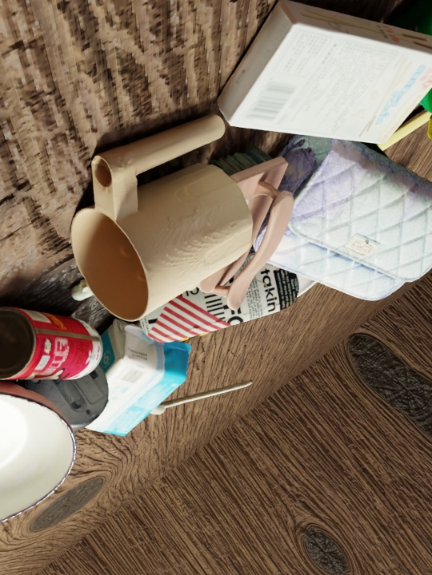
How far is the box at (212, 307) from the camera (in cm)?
73.3
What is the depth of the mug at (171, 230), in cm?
51.0
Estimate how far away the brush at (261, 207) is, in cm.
61.7
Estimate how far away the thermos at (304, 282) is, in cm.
76.5
